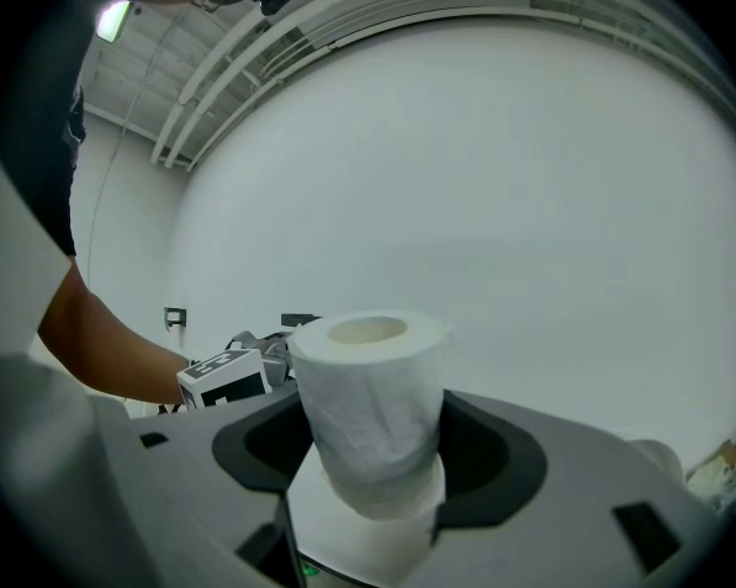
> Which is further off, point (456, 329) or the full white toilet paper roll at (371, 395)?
Point (456, 329).
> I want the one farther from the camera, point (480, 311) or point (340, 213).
Point (340, 213).
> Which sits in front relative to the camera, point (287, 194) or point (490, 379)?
Point (490, 379).
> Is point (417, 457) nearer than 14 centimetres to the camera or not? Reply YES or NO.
YES.
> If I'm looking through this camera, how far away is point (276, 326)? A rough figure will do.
Around 45 centimetres.
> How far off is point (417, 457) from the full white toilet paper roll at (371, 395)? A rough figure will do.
Around 5 centimetres.
